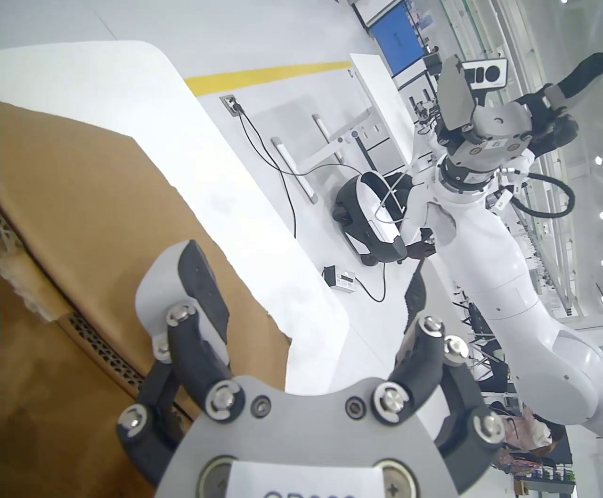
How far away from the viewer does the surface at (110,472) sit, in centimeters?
Approximately 16.3 cm.

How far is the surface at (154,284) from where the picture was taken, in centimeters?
Its depth is about 8.3 cm.

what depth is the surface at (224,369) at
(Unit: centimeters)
It's about 7.4 cm away.

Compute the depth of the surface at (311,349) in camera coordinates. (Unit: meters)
0.387 m from the camera.

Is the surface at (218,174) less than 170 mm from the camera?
no

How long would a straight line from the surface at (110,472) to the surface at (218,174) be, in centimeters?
About 33.7 cm, straight-line.

